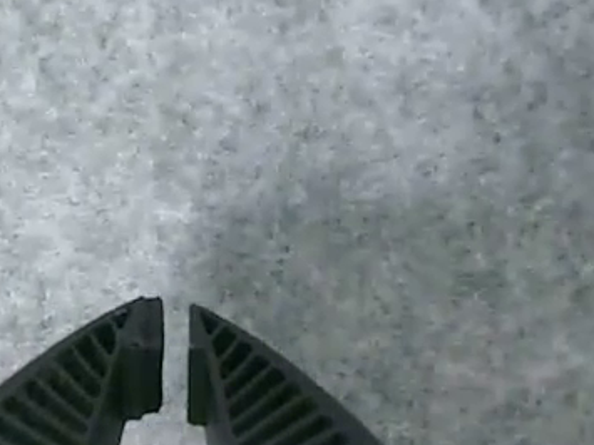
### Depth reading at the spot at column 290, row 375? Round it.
11 centimeters

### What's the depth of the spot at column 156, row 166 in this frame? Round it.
14 centimeters

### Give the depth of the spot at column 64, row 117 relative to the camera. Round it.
14 centimeters

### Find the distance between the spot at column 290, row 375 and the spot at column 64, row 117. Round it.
7 centimeters

